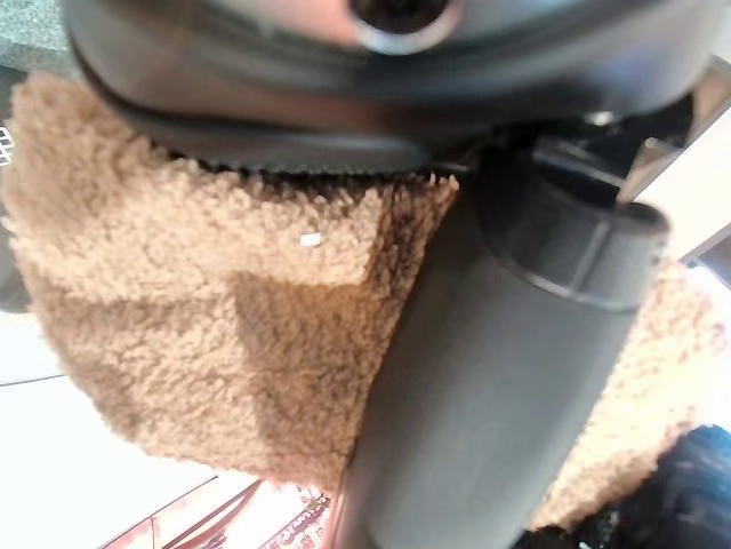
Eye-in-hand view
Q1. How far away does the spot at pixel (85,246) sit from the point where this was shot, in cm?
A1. Approximately 7.0 cm

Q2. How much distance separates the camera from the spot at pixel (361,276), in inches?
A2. Approximately 2.9 in

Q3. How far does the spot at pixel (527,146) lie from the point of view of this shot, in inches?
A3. Approximately 1.9 in

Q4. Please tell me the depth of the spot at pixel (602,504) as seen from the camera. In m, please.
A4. Approximately 0.096 m

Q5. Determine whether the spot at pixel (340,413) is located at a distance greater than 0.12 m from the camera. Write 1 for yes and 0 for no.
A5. 0

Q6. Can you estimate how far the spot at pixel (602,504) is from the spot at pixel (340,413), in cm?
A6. Approximately 7.8 cm

